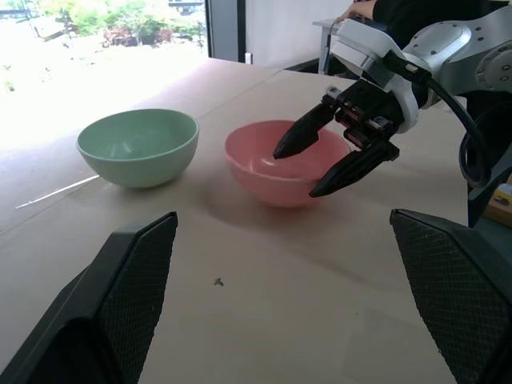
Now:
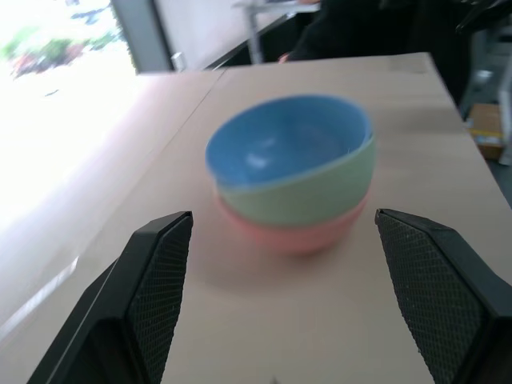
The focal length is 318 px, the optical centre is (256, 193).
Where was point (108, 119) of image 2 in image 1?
[170, 86]
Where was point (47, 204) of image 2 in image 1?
hidden
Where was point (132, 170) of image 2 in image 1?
hidden
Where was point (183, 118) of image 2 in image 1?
[231, 97]
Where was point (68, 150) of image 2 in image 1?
[131, 100]
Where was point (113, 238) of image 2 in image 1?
hidden
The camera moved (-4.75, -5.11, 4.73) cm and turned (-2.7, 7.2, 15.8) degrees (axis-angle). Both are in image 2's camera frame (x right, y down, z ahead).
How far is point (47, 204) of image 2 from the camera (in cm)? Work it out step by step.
In image 1: hidden, so can't triangulate
Estimated depth ≈ 38.1 cm
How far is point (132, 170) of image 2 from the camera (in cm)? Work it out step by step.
In image 1: hidden, so can't triangulate
Estimated depth ≈ 41.0 cm
